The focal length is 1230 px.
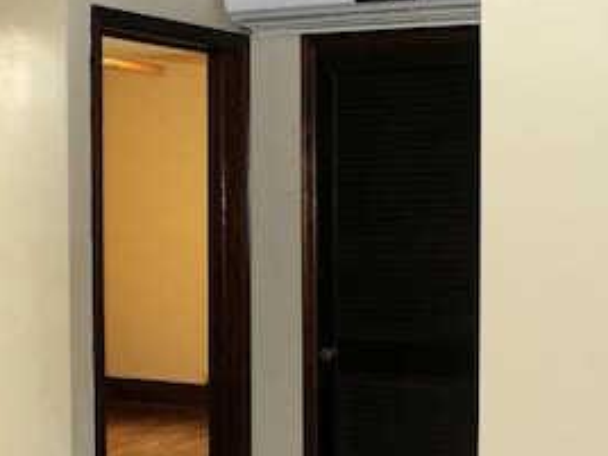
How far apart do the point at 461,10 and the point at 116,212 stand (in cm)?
476

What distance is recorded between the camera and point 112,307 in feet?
28.0

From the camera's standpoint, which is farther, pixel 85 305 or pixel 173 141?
pixel 173 141

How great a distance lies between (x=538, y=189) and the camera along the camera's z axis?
3256 mm

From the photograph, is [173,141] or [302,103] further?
[173,141]

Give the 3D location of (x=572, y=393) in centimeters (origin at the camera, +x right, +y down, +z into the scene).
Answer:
(71, 44, 324)

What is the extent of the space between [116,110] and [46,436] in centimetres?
470

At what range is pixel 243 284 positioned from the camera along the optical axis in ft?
15.7

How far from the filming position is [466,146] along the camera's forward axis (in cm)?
436

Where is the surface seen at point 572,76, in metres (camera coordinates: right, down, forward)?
(0.71, -0.40, 3.20)

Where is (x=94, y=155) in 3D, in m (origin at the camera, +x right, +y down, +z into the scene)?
(-0.69, -0.24, 4.10)

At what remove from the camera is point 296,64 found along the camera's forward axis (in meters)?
4.68

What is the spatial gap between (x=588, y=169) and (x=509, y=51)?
1.26 ft

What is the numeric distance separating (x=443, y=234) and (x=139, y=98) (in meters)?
4.42

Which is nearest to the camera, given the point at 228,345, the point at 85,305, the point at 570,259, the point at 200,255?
the point at 570,259

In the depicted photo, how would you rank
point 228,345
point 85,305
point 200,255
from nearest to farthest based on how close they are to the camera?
1. point 85,305
2. point 228,345
3. point 200,255

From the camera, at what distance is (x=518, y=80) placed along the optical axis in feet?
10.7

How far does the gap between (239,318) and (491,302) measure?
165cm

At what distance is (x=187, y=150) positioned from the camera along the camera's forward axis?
825 cm

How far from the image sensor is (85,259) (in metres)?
4.05

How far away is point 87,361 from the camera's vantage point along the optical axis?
4070mm

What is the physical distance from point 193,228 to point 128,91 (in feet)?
3.47

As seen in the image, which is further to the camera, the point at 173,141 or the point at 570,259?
the point at 173,141
